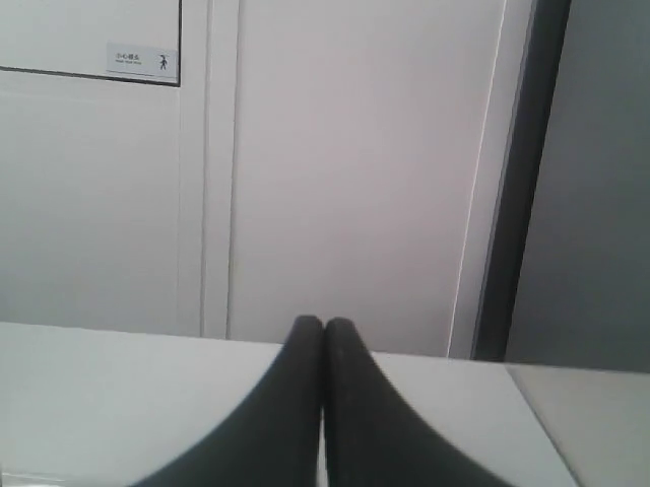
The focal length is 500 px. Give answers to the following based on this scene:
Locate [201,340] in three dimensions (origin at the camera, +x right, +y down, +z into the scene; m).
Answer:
(-0.187, 0.184, 0.770)

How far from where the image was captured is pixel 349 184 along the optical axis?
0.996 meters

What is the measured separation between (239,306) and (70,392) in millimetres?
481

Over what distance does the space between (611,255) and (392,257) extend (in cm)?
38.5

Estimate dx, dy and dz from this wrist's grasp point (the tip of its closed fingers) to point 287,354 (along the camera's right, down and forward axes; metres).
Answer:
(-0.006, -0.006, -0.024)

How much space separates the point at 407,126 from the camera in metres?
0.955

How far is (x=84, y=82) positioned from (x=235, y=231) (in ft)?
1.387

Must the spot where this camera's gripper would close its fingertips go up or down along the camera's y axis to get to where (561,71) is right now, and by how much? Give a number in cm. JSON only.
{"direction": "up", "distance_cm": 27.8}

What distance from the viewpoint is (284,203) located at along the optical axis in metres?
1.021

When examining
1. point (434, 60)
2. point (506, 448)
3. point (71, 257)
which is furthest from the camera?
point (71, 257)

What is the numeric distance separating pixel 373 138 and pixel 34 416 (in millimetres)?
695

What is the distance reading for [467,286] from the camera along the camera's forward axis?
1.005 metres

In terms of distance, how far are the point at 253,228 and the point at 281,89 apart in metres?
0.288

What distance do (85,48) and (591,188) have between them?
978 millimetres

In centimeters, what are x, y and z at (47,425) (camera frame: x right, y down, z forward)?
(-30.9, 22.9, 56.5)

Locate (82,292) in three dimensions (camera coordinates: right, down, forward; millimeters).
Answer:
(-538, 161, 1126)

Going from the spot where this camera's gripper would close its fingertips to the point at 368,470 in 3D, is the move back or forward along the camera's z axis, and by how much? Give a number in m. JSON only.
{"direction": "back", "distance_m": 0.059}

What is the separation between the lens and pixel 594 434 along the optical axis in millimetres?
599

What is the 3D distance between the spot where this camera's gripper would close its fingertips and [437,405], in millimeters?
574

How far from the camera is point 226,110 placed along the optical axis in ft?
3.259

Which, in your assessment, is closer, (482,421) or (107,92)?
(482,421)

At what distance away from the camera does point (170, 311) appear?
111.4 cm

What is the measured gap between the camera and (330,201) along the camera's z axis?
1009 millimetres

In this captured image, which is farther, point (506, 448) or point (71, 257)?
point (71, 257)

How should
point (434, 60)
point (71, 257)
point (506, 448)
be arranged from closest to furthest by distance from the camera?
point (506, 448)
point (434, 60)
point (71, 257)

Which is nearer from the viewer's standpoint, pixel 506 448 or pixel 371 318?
pixel 506 448

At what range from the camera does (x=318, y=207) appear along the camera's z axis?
3.329 feet
